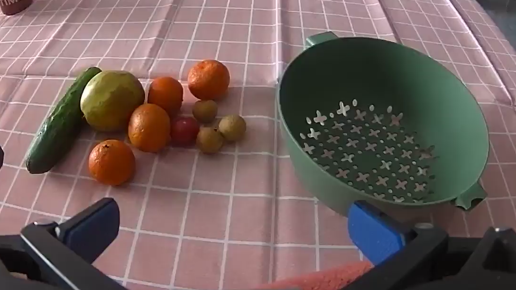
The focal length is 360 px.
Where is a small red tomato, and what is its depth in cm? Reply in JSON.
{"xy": [186, 126], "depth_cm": 34.1}
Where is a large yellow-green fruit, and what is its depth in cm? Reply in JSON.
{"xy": [112, 95], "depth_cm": 32.7}
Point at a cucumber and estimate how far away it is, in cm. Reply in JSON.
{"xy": [54, 139], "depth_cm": 32.0}
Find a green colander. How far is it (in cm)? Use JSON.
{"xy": [381, 126], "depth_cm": 36.3}
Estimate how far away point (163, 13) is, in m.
0.522
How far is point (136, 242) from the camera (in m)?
0.279
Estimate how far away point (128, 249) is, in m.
0.275
